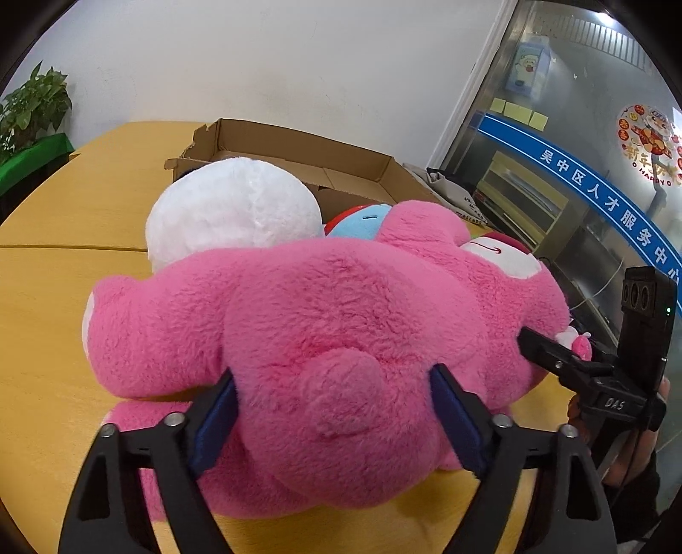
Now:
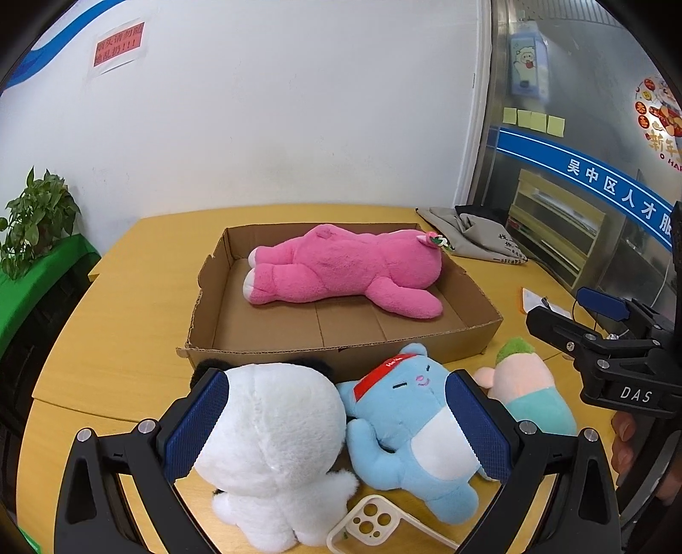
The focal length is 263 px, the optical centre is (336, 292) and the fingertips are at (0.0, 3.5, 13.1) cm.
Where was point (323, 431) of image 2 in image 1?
[310, 211]
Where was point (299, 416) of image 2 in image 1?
[291, 188]
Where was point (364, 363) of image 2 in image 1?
[335, 209]
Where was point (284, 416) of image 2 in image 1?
[279, 182]
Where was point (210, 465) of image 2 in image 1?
[183, 217]
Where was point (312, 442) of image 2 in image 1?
[300, 213]
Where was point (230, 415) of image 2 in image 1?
[226, 171]
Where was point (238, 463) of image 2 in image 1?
[221, 210]
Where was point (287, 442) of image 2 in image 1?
[278, 201]
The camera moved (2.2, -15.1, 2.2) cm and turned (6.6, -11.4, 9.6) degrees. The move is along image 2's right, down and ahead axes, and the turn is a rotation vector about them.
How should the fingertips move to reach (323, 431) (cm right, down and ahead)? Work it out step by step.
In image 1: (310, 211)
Lens distortion: too large to triangulate
Depth ~ 18.9 cm
Right of the camera ~ -1.0 cm
Down from the camera ~ 11.1 cm
From the fingertips = (right, down, depth) - fingertips = (-1.0, 11.1, 18.9) - (0.0, 3.5, 13.1) = (-1.0, 7.6, 5.8) cm
Would closing now pinch that exact spot? no
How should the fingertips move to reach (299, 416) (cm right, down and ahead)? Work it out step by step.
In image 1: (291, 188)
Lens distortion: too large to triangulate
Depth ~ 18.6 cm
Right of the camera ~ -2.9 cm
Down from the camera ~ 9.5 cm
From the fingertips = (right, down, depth) - fingertips = (-2.9, 9.5, 18.6) - (0.0, 3.5, 13.1) = (-2.9, 6.0, 5.5) cm
Would closing now pinch that exact spot? no
